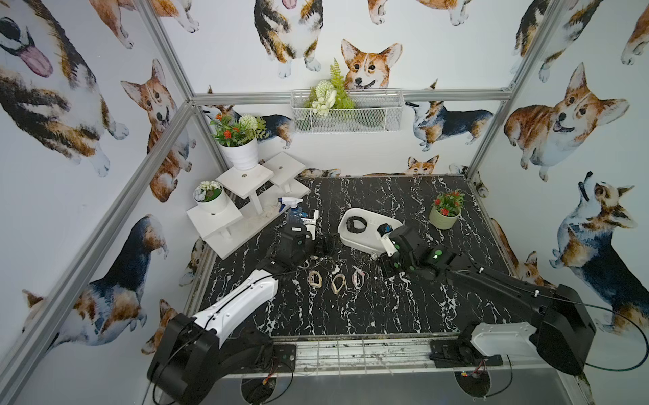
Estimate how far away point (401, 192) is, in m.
1.188
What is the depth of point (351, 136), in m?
1.109
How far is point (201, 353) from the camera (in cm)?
40.0
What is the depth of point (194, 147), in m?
0.969
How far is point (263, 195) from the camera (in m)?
1.162
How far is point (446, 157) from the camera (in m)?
1.218
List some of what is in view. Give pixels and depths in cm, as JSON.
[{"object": "small white pot white flowers", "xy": [210, 196], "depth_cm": 85.9}, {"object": "small green pot red flowers", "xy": [445, 210], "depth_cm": 98.0}, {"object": "white tiered plant stand", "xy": [258, 189], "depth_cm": 91.3}, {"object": "large white pot red flowers", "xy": [237, 139], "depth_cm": 85.3}, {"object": "beige slim strap watch", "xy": [336, 290], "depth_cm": 85.9}]
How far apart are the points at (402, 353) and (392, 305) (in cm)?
14.2
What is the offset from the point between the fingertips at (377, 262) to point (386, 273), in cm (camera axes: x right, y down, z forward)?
1.1, 0.4, -11.1
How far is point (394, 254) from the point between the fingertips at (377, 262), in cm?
11.6
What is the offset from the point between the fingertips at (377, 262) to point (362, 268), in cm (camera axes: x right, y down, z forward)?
-3.8, 5.2, 11.2
